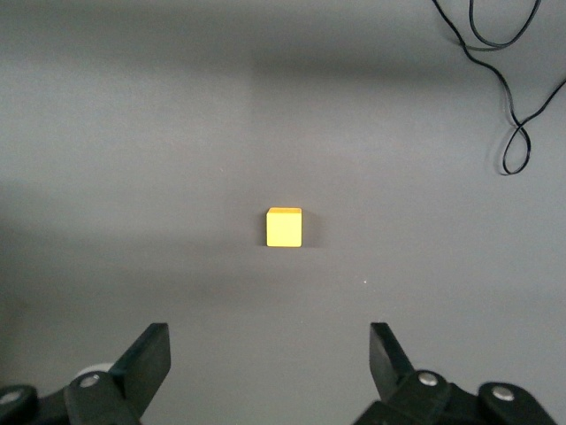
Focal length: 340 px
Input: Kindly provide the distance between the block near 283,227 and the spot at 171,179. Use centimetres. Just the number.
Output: 20.0
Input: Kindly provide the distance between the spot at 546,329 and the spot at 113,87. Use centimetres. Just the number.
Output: 80.5
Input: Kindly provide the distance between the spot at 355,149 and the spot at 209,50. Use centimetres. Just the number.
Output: 26.7
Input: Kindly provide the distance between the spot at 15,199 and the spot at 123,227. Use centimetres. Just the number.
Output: 18.3
